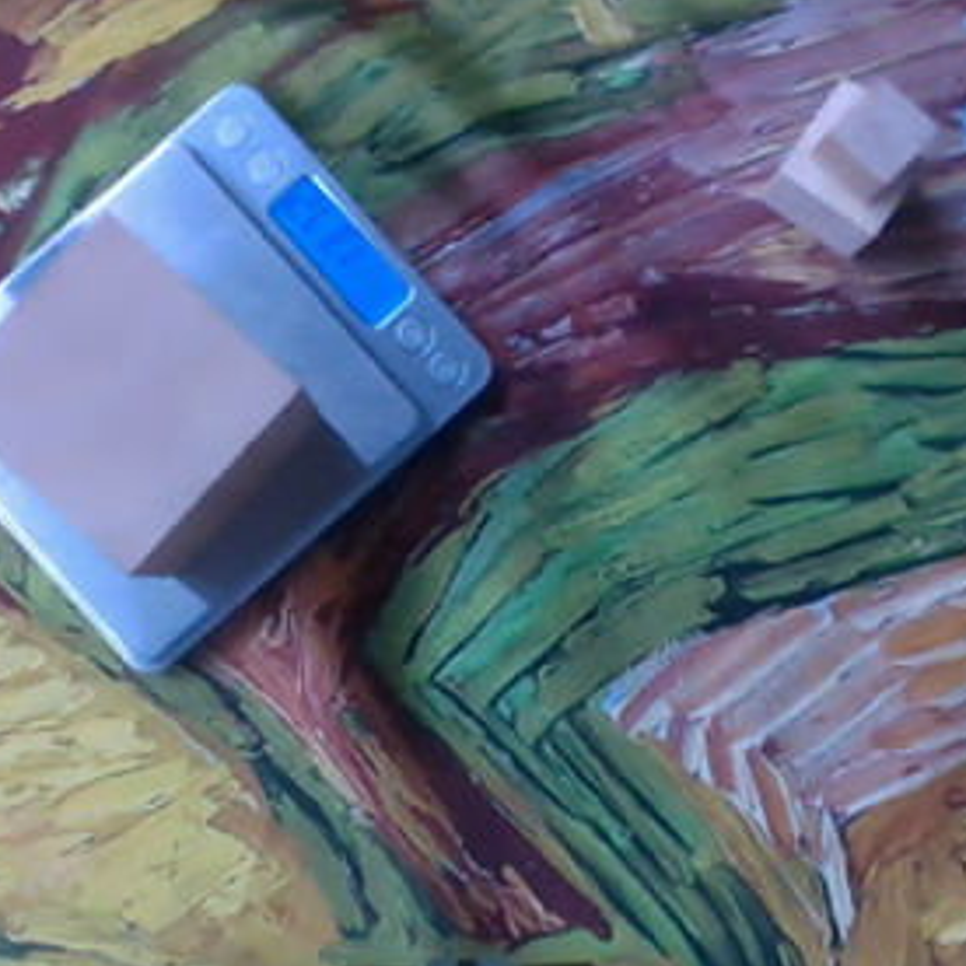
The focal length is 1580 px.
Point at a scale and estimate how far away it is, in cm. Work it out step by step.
Location: (232, 201)
Opposite edges: (15, 536), (369, 223)
Apparent size = √((369 − 15)² + (536 − 223)²) = 473 px
Physical size ≈ 12.5 cm
Depth = focal length × physical size / apparent size = 1580 × 12.5 / 473 = 41.8 cm
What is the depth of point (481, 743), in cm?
42.5
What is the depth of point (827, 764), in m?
0.426
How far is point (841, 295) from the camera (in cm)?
43.1
